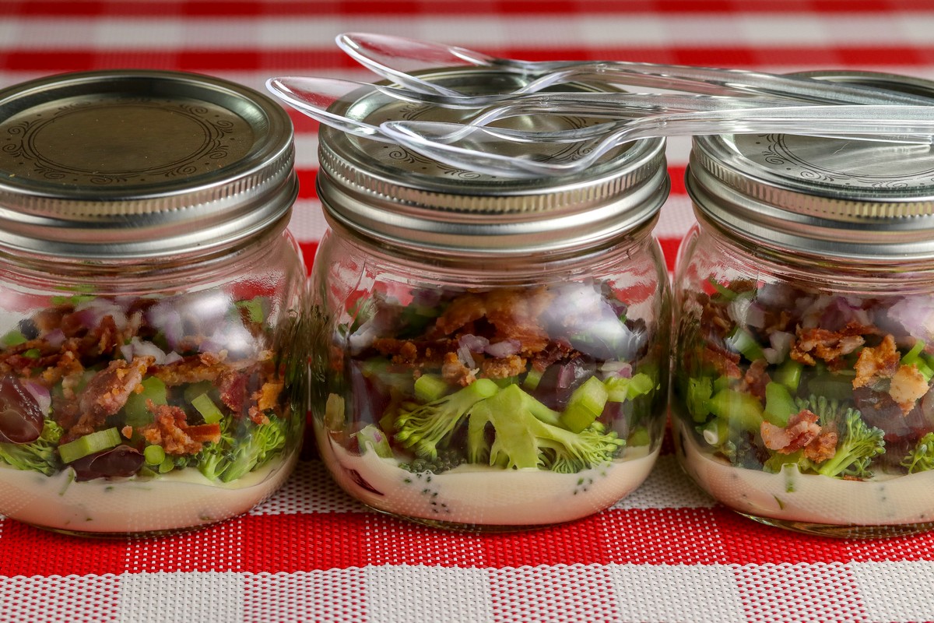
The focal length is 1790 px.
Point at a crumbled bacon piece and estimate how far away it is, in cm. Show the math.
Location: (501, 315)
Opposite edges: (439, 315), (538, 318)
Size in the image = √((538 − 439)² + (318 − 315)²) = 99 px
Real size ≈ 2.0 cm
Depth = focal length × real size ÷ size in the image = 1790 × 2.0 ÷ 99 = 36.2 cm
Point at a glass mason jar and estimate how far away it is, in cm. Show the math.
Location: (487, 328)
Opposite edges: (435, 78), (532, 526)
Size in the image = √((532 − 435)² + (526 − 78)²) = 458 px
Real size ≈ 9.4 cm
Depth = focal length × real size ÷ size in the image = 1790 × 9.4 ÷ 458 = 36.7 cm
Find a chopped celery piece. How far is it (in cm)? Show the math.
Location: (89, 445)
Opposite edges: (59, 455), (118, 434)
Size in the image = √((118 − 59)² + (455 − 434)²) = 63 px
Real size ≈ 1.3 cm
Depth = focal length × real size ÷ size in the image = 1790 × 1.3 ÷ 63 = 36.9 cm
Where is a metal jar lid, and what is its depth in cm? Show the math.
Location: (477, 198)
Opposite edges: (321, 173), (662, 201)
Size in the image = √((662 − 321)² + (201 − 173)²) = 342 px
Real size ≈ 6.9 cm
Depth = focal length × real size ÷ size in the image = 1790 × 6.9 ÷ 342 = 36.1 cm
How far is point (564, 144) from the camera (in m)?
0.37
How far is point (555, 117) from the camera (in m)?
0.38
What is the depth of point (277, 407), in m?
0.38
